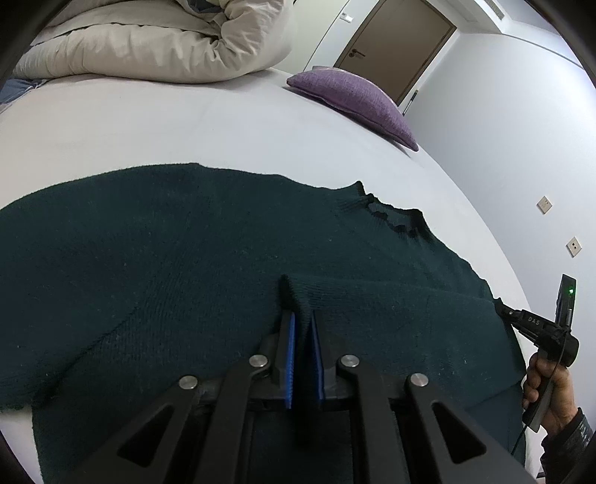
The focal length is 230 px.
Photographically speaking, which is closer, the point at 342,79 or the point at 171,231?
the point at 171,231

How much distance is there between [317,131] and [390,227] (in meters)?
0.21

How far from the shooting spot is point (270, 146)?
222 mm

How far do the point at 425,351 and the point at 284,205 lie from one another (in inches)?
5.90

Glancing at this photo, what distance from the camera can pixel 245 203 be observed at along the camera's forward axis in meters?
0.14

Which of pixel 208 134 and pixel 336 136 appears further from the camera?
pixel 336 136

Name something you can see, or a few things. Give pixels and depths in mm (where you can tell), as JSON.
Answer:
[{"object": "purple cushion", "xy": [357, 99], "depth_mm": 472}, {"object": "dark green sweater", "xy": [155, 261], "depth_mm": 93}, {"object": "white bed sheet", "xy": [224, 123], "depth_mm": 215}, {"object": "rolled beige duvet", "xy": [148, 40]}]

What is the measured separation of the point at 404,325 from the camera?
13.7cm

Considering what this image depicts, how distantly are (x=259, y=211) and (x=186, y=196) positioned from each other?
0.155 feet

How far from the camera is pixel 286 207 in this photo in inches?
6.11

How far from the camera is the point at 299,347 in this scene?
0.11 metres

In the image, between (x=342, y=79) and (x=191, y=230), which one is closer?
(x=191, y=230)

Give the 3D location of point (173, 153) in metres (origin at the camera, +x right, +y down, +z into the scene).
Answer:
(-0.101, -0.083, 0.151)

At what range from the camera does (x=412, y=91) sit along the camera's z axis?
1723 mm

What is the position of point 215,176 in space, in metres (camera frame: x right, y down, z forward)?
(-0.056, -0.054, 0.139)

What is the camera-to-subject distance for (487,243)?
1.372ft

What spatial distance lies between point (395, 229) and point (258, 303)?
158mm

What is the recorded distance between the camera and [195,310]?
0.09m
